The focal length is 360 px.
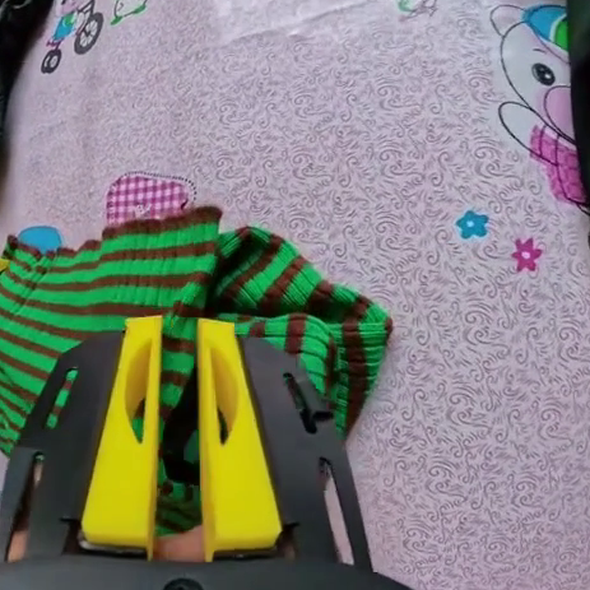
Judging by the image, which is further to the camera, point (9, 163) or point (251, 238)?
point (9, 163)

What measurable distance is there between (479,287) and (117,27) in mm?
430

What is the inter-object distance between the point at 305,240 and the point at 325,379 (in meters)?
0.094

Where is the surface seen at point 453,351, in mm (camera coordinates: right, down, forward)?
(91, 29, 198)

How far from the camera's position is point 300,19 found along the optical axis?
0.233 m

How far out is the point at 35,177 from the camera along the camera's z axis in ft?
1.239

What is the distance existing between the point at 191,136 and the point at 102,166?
0.391ft

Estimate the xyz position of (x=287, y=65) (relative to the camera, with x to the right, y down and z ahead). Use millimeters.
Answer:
(5, -167, 239)

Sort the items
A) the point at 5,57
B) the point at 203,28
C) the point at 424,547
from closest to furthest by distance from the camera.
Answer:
the point at 424,547 < the point at 203,28 < the point at 5,57

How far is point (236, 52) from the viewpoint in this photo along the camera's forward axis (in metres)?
0.255

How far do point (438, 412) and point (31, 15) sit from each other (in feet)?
2.344

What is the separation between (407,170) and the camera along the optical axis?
212 millimetres

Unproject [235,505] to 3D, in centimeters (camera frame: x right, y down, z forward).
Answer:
(-0.9, 4.1, 6.2)

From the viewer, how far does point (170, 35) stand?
28.1cm

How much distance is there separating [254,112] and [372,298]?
0.514ft

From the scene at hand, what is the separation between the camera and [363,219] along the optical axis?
0.224m

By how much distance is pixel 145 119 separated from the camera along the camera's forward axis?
296mm

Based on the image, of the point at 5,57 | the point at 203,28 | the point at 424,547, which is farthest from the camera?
the point at 5,57

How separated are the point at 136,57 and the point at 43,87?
0.682 feet

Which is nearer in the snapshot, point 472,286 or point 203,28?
point 472,286

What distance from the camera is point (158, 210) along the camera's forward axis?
28.8 cm

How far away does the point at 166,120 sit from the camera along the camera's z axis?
28.3cm

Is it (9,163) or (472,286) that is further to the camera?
(9,163)
